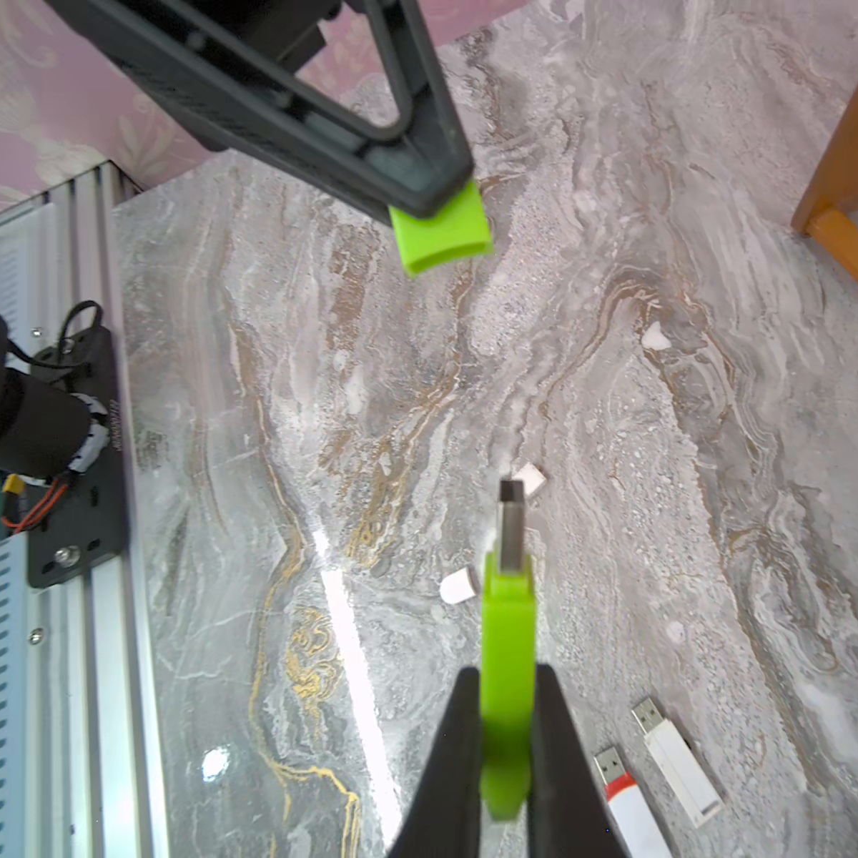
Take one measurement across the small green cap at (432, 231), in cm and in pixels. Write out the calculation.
Physical size ≈ 1.8 cm
Edge pixels: (397, 242), (485, 215)
Size in pixels = √((485 − 397)² + (242 − 215)²) = 92 px
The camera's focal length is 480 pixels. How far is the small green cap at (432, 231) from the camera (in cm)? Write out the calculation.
Depth = focal length × physical size ÷ size in pixels = 480 × 1.8 ÷ 92 = 9.4 cm
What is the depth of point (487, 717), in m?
0.08
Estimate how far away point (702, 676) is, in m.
0.26
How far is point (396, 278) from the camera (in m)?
0.39
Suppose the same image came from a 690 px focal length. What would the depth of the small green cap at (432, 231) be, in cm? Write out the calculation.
Depth = focal length × physical size ÷ size in pixels = 690 × 1.8 ÷ 92 = 13.5 cm
